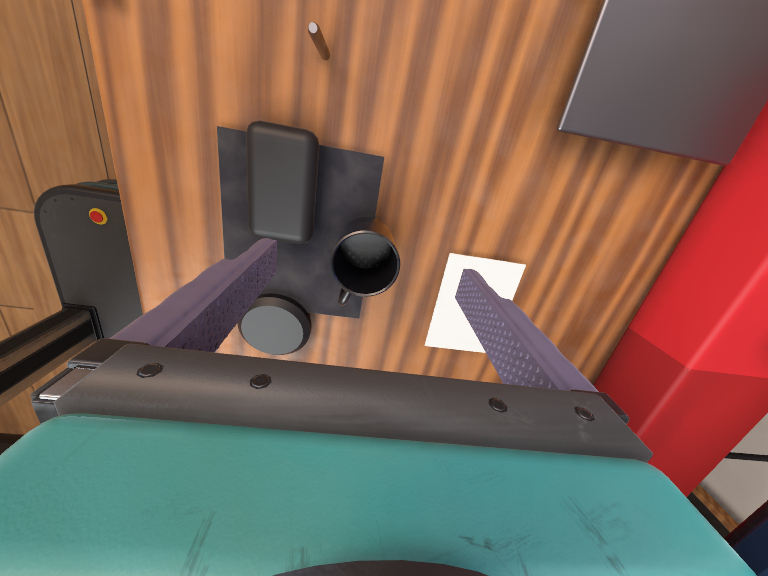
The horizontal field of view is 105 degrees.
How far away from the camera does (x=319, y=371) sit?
0.246 feet

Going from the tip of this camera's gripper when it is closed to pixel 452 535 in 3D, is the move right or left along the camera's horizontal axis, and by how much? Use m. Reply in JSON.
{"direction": "right", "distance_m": 0.020}

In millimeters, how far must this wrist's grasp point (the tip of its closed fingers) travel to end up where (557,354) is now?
124

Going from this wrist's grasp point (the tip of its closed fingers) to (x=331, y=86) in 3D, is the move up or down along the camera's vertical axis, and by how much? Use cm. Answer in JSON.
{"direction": "up", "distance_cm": 24.2}

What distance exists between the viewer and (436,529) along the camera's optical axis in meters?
0.05

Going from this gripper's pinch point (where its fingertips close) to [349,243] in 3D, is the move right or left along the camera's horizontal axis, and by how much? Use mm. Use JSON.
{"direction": "left", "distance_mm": 43}

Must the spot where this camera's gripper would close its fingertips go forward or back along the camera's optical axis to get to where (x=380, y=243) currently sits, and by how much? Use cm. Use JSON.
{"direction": "forward", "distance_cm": 24.1}

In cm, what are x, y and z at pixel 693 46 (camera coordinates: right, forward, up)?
(35.2, 33.6, 27.5)

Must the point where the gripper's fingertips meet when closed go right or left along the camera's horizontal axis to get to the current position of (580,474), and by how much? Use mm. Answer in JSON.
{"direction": "right", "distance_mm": 49}

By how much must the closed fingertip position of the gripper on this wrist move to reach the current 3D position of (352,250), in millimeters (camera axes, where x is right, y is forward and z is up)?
(-39, 244, 45)

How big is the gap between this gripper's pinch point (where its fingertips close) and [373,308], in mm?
305

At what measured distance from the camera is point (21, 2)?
87.2 cm

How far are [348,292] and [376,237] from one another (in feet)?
0.35

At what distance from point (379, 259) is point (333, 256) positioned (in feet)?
0.37

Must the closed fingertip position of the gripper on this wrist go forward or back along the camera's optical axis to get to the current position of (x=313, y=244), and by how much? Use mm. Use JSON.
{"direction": "forward", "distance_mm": 243}

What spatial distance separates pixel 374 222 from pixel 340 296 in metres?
0.12

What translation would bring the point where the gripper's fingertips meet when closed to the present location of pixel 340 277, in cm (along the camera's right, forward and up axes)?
(-4.8, 18.1, 0.1)

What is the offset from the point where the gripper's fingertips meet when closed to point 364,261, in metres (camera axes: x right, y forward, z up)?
(-0.021, 0.252, 0.029)

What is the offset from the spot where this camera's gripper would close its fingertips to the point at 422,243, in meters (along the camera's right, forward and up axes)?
(0.070, 0.256, 0.058)

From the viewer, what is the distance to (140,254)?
45.2cm
